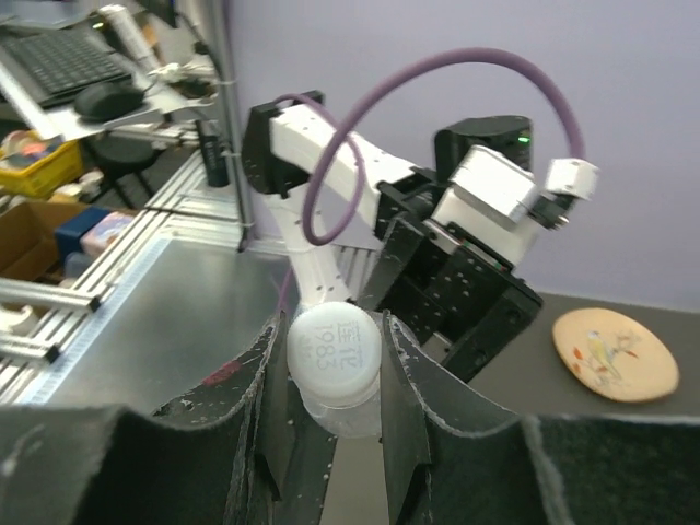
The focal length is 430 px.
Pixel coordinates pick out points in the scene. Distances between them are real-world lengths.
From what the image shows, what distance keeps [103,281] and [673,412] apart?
1.073 metres

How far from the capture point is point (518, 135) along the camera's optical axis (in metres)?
0.291

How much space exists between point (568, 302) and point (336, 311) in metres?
0.865

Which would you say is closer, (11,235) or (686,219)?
(686,219)

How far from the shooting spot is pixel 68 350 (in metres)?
0.750

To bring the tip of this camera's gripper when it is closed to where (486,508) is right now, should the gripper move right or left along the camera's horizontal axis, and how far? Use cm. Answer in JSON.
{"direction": "right", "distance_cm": 1.7}

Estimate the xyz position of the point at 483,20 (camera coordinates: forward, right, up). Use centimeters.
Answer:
(63.2, 20.0, 36.6)

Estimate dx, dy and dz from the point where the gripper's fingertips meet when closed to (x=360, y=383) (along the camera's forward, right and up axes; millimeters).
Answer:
(-17, 7, -16)

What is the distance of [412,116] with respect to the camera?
2.435 ft

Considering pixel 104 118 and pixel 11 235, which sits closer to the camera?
pixel 104 118

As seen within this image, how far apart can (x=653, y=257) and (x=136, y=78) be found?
99.9cm

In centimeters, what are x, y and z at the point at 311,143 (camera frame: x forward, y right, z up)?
(45.5, -4.1, 13.0)

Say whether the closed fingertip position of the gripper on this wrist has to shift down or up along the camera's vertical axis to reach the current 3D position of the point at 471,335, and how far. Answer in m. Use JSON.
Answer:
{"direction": "down", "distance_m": 0.021}

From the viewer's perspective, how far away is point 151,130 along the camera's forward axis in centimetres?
132.9

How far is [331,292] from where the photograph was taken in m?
0.621

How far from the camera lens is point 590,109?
68.6 cm

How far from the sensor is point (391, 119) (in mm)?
752

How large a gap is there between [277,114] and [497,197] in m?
0.334

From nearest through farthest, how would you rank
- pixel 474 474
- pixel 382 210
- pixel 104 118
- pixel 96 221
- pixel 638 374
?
pixel 474 474
pixel 382 210
pixel 104 118
pixel 638 374
pixel 96 221

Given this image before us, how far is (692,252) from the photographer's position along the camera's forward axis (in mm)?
820

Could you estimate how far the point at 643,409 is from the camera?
69.7 centimetres

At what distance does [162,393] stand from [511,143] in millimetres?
647

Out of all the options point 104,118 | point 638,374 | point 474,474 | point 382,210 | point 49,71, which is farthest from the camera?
point 638,374

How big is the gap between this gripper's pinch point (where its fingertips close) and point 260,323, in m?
0.684

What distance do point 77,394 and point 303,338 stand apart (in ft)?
2.365

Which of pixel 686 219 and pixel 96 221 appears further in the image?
pixel 96 221

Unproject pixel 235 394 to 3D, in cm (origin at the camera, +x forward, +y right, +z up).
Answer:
(8.2, -2.2, -2.5)
